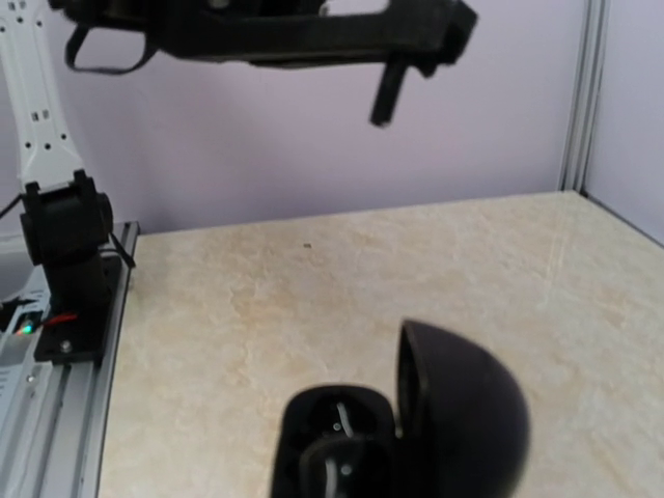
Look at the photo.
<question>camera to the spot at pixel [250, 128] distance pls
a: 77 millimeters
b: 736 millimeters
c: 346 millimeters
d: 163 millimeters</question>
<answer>b</answer>
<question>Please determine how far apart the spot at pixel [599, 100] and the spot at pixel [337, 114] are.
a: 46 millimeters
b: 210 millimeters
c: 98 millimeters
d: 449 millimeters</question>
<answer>d</answer>
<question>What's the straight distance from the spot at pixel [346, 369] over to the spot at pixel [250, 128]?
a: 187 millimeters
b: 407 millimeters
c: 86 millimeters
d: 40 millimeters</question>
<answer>b</answer>
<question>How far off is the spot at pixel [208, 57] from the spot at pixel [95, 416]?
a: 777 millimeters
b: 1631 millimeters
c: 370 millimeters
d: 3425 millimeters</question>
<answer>c</answer>
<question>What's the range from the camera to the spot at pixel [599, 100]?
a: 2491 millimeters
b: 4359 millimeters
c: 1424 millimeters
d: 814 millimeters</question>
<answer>d</answer>
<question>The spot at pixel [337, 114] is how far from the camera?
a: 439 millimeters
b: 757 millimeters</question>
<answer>b</answer>
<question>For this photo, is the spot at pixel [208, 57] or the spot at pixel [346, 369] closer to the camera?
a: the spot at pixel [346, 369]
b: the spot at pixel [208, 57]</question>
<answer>b</answer>
